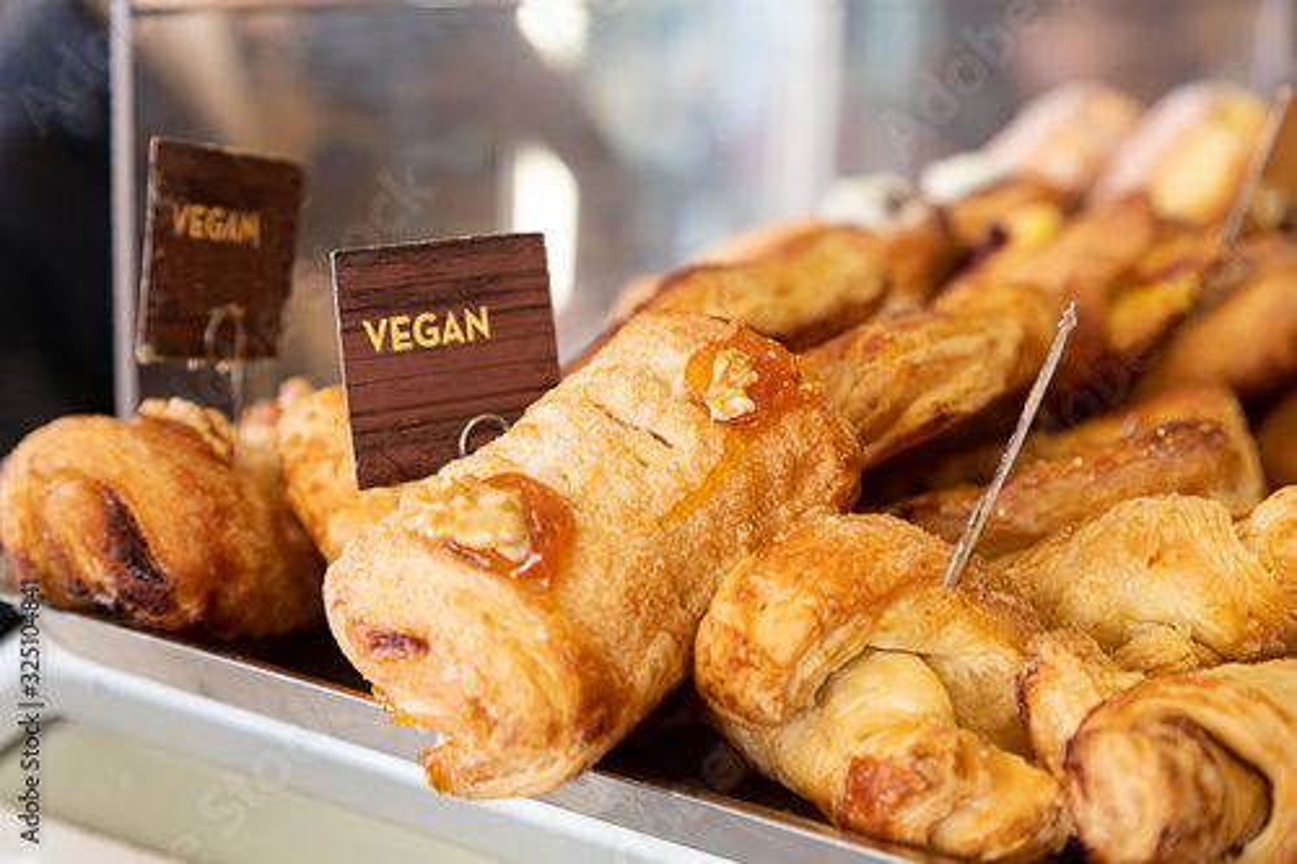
Next: overall length of the crumb on pastry at pixel (468,515). Tell me briefly.
=> 2.5 cm end to end.
Jaw opening for the baked pastry roll at pixel (584,551)? Tell me briefly.
=> roughly 6.3 cm
The brown wooden label at pixel (439,346) width? Tell me briefly.
=> Approximately 5.8 cm.
Distance, the metal wire stake at pixel (1010,452) to the crumb on pastry at pixel (468,515)? Tell me briefly.
=> It's about 11.3 cm.
